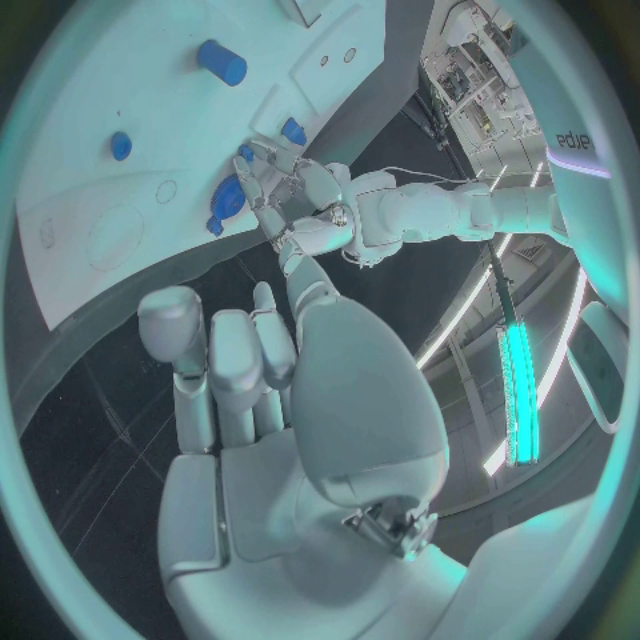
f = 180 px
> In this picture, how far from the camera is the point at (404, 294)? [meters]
0.883 m.
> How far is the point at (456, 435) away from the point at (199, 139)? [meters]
2.910 m.
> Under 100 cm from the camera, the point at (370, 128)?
Yes.
